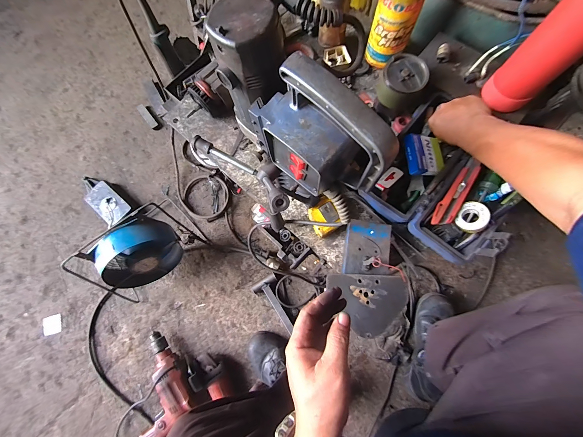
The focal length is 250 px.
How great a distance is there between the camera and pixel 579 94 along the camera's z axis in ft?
1.80

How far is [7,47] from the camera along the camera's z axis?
1099 mm

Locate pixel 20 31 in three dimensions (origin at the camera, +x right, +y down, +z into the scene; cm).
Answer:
(-119.7, -82.7, 112.7)

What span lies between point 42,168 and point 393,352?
1.38m

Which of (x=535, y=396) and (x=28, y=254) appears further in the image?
(x=28, y=254)

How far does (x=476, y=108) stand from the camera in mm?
435

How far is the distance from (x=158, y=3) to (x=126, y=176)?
827 millimetres

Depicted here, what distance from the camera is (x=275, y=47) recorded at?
28.7 cm

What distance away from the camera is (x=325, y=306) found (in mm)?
311

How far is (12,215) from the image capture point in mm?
931

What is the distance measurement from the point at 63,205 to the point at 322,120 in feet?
3.50

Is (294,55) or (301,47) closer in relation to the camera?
(294,55)

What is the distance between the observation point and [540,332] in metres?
0.35

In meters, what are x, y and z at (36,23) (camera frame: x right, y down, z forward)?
(-1.130, -0.866, 1.131)

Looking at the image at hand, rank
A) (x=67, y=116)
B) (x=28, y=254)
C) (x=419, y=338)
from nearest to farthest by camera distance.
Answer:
(x=419, y=338)
(x=28, y=254)
(x=67, y=116)

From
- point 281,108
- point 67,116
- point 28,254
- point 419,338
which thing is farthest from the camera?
point 67,116

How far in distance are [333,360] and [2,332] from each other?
1.15m

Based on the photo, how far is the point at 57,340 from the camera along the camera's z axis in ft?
2.68

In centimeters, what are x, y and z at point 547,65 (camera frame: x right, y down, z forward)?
(39.3, -23.5, 39.0)

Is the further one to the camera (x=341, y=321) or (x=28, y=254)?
(x=28, y=254)

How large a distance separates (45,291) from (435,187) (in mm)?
1196

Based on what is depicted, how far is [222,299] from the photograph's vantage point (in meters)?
0.82

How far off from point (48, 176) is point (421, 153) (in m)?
1.25
